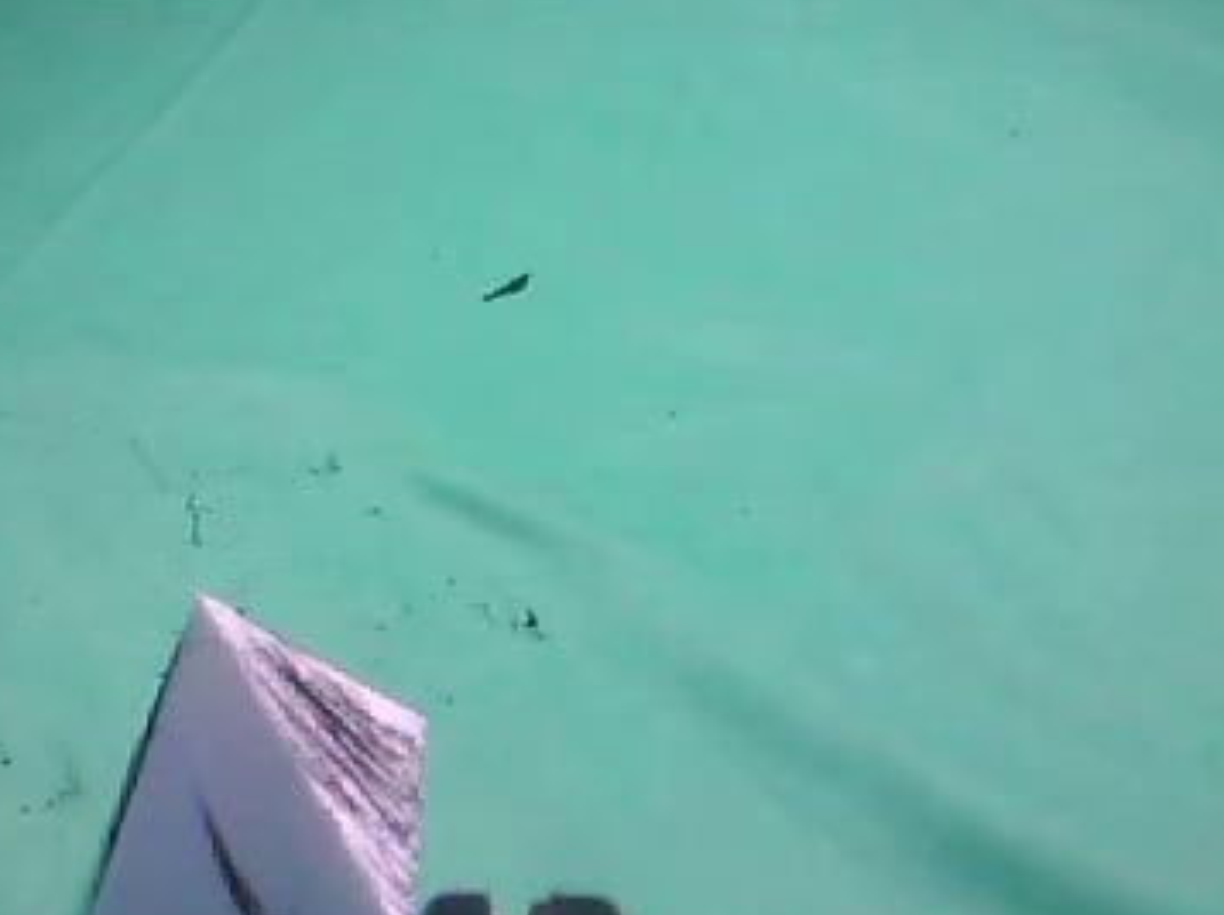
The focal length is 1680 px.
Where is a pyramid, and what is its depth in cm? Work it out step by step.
Location: (262, 800)
Edges: (129, 781), (420, 873)
Span in the image = sqrt((420 - 129)^2 + (873 - 781)^2) = 305 px
Real span ≈ 5.4 cm
Distance = focal length * real span / span in the image = 1680 * 5.4 / 305 = 29.7 cm
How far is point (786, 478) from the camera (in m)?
0.380
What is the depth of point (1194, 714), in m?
0.307
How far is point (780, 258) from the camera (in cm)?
45.8
